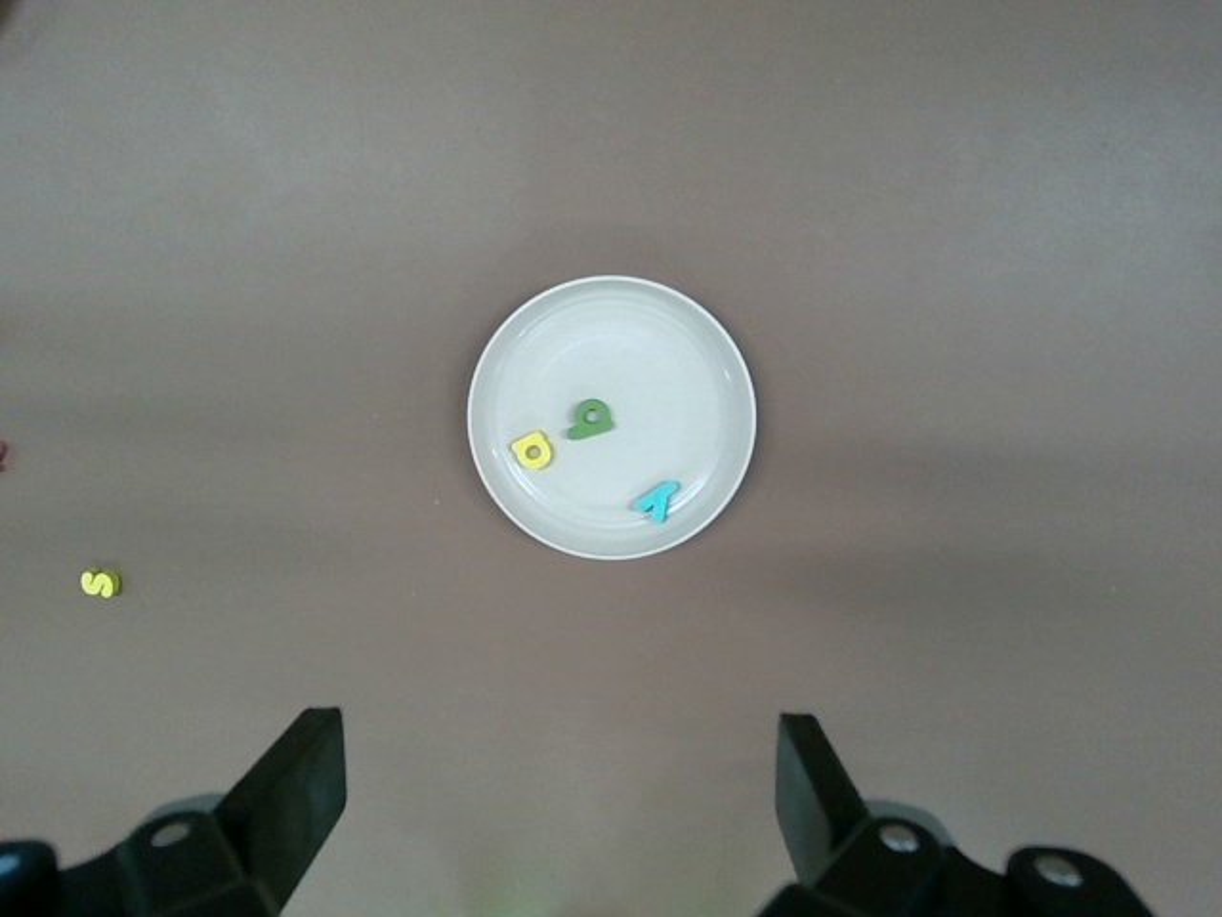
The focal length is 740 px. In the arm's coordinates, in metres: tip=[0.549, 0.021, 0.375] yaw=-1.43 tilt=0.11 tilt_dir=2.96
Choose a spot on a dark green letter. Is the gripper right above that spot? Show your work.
Dark green letter: pixel (594, 415)
Where the gripper would land: (613, 431)
Gap right in the image ≈ -0.013 m
Gap up in the image ≈ 0.012 m
Image right, in the arm's axes = (cos(yaw), sin(yaw)) = (cos(-1.43), sin(-1.43)) = (0.140, -0.990)
Image up, in the arm's axes = (-sin(yaw), cos(yaw)) = (0.990, 0.140)
Move = gap right * image right + gap up * image up = -0.013 * (0.140, -0.990) + 0.012 * (0.990, 0.140) = (0.010, 0.015) m
Target = tip + move = (0.549, 0.021) + (0.010, 0.015) = (0.559, 0.036) m
Length of the move = sqrt(0.010^2 + 0.015^2) = 0.018 m
Lined up (within 0.02 m)? 0.018 < 0.02, so yes
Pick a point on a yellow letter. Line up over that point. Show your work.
Yellow letter: pixel (533, 451)
Where the gripper would land: (613, 431)
Gap right in the image ≈ -0.058 m
Gap up in the image ≈ -0.014 m
Image right, in the arm's axes = (cos(yaw), sin(yaw)) = (cos(-1.43), sin(-1.43)) = (0.140, -0.990)
Image up, in the arm's axes = (-sin(yaw), cos(yaw)) = (0.990, 0.140)
Move = gap right * image right + gap up * image up = -0.058 * (0.140, -0.990) + (-0.014) * (0.990, 0.140) = (-0.022, 0.055) m
Target = tip + move = (0.549, 0.021) + (-0.022, 0.055) = (0.527, 0.076) m
Length of the move = sqrt((-0.022)^2 + 0.055^2) = 0.059 m
Lined up already (within 0.02 m)? 0.059 >= 0.02, so no
